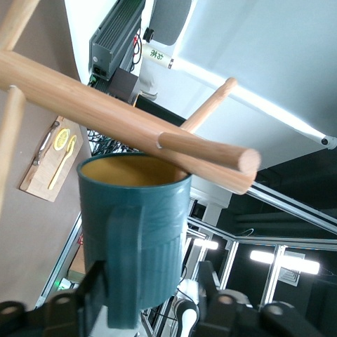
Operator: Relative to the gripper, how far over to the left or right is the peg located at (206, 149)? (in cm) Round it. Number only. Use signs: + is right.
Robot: 3
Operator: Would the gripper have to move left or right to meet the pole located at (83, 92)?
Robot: left
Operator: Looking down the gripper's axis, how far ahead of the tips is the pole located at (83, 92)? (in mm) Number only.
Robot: 8
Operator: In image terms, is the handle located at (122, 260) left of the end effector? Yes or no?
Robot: yes
